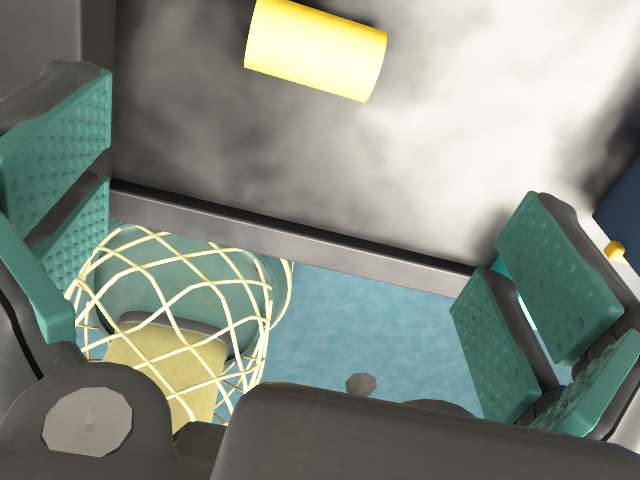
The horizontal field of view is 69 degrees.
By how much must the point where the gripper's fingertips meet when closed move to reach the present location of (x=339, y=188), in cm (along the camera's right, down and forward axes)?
(1.3, -1.8, 10.4)

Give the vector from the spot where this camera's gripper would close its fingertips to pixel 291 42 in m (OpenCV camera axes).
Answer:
(-0.008, -0.064, 0.035)

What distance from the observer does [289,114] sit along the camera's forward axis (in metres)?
0.22

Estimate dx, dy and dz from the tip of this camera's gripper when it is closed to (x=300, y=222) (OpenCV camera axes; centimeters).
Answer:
(-0.8, -0.1, 11.7)

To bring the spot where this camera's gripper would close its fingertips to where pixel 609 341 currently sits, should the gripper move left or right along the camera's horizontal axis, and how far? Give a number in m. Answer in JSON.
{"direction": "right", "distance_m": 0.064}

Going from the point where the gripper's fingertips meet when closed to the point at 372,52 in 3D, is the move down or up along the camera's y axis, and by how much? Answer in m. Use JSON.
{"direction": "up", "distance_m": 0.062}

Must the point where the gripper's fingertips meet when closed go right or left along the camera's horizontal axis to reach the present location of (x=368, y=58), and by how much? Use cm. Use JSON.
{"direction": "right", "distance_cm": 2.1}

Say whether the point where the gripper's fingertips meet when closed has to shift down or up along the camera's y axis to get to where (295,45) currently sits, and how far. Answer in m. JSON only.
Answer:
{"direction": "up", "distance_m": 0.063}

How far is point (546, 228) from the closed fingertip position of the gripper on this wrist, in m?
0.06

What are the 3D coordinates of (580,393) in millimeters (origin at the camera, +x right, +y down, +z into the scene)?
(41, 24, 74)

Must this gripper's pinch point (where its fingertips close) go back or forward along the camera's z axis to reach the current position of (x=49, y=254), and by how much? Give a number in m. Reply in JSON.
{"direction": "back", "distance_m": 0.033}

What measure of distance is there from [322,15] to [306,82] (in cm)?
2.5

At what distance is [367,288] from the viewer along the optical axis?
147.5cm

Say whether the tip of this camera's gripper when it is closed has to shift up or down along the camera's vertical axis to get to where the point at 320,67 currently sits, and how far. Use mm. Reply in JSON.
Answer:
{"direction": "up", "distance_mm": 57}

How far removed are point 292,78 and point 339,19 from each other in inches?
1.10

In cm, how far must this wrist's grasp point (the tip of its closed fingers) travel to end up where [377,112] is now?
9.8

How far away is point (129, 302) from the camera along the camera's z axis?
1.21 m

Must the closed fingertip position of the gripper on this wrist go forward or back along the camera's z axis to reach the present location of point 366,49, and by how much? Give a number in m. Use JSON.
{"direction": "forward", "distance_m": 0.038}

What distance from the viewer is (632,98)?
209mm

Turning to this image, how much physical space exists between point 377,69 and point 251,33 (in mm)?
48
